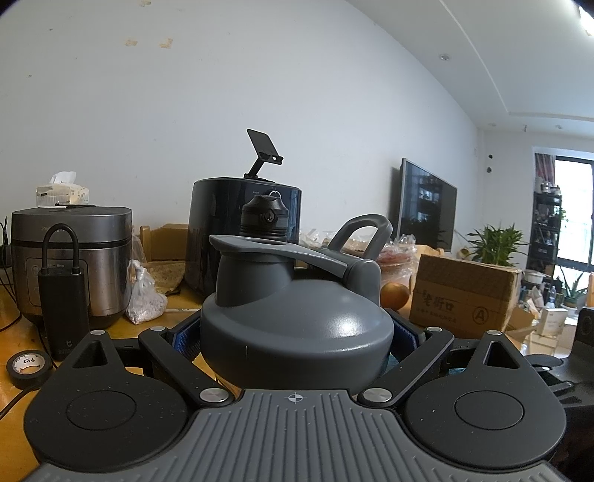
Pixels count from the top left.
Need depth of the surface at [119, 287] from the camera. Report lengths in m. Number only.
0.406
Find out if the surface at [251, 212] is farther than 0.2 m from the camera
True or false?
true
The surface at [112, 289] from the surface at [530, 286], distance, in m? Number only.
2.946
Please report the distance between the lens and the surface at [112, 289]. Report lengths in m. Number only.
0.385
